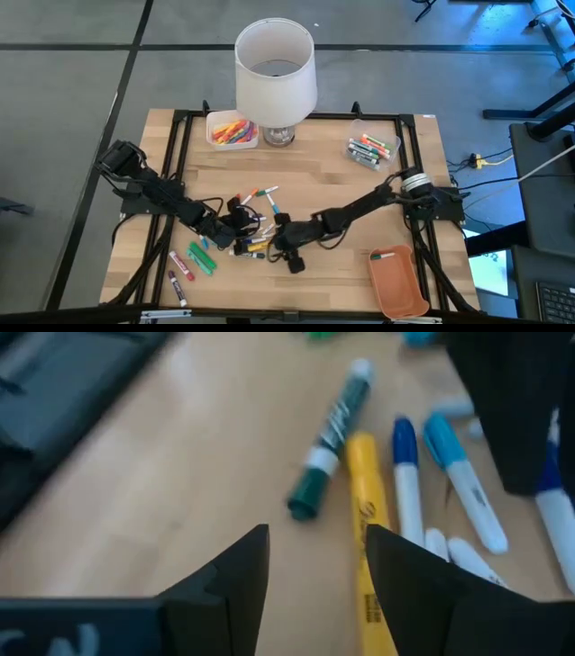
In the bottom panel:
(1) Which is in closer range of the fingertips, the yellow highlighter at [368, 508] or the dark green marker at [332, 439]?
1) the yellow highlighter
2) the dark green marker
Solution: 1
